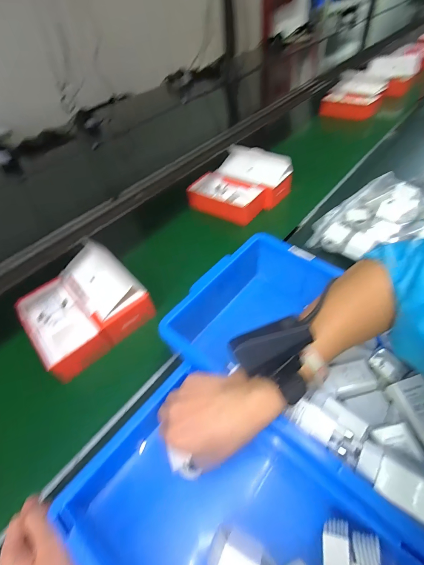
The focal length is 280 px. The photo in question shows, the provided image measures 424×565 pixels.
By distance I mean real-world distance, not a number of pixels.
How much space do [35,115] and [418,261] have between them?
54.42 inches

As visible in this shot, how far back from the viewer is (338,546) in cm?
25.6

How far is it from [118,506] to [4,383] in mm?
315

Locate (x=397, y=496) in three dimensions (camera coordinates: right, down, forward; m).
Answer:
(0.164, 0.189, 0.243)

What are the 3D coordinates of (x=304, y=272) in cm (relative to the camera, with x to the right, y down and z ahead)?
(15.2, -1.6, 45.3)

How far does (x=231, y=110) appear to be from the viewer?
1.570 meters

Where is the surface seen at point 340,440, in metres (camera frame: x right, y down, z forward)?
(0.136, 0.167, 0.291)

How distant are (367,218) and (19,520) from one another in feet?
2.190

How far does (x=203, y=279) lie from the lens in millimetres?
420

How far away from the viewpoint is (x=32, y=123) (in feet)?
3.610

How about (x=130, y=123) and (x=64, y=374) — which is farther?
(x=130, y=123)

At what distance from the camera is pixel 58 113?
1144 millimetres

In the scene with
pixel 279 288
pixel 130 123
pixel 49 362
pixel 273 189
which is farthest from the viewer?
pixel 130 123

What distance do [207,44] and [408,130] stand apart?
3.407ft

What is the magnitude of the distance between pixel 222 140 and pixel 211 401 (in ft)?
2.918

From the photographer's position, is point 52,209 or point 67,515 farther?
point 52,209

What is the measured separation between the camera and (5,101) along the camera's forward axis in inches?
39.73

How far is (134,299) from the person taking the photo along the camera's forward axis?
1.527ft

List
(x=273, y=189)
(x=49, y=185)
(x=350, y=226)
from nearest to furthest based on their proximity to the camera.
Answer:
(x=350, y=226)
(x=273, y=189)
(x=49, y=185)

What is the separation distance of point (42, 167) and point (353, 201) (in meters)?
1.212

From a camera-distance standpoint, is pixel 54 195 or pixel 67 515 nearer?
pixel 67 515

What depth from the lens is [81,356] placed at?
0.430m

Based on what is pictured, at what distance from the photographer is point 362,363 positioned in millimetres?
348
